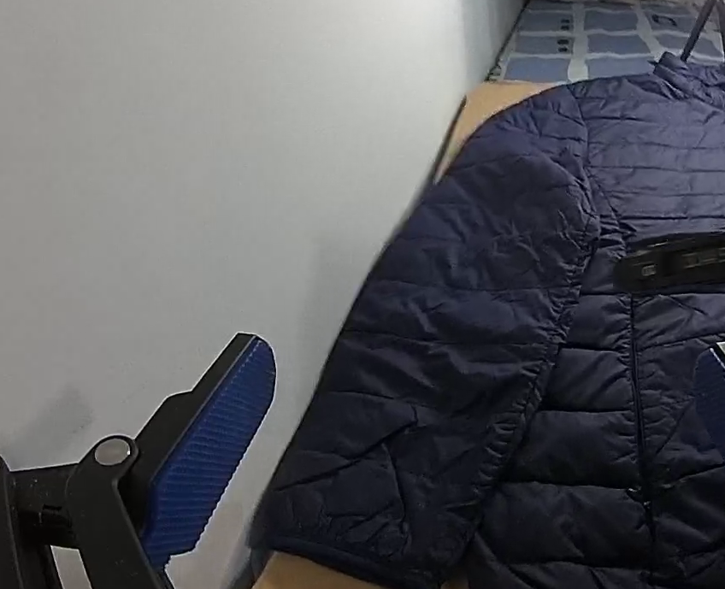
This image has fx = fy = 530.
Q: Estimate the real-world distance between the spot at pixel x=249, y=349 and the spot at pixel x=327, y=300. Use millimeters.
A: Around 311mm
Q: Which object has the greater depth, the spot at pixel x=327, y=300 or the spot at pixel x=400, y=214?
A: The spot at pixel x=400, y=214
Q: Which is the more faraway one, the spot at pixel x=674, y=20 or the spot at pixel x=249, y=349?
A: The spot at pixel x=674, y=20
Q: the spot at pixel x=562, y=0 further than 2000mm from cam
Reply YES or NO.
A: NO
Q: Which one is more distant from the lens: the spot at pixel x=91, y=314 or the spot at pixel x=493, y=68?
A: The spot at pixel x=493, y=68
Q: How far off is the spot at pixel x=400, y=214 from the spot at pixel x=674, y=20 (millimeters)?
A: Around 924mm
Q: Estimate how far the spot at pixel x=91, y=314 lies from the spot at pixel x=562, y=0 in the physical scene. Use millimeters.
A: Around 1325mm
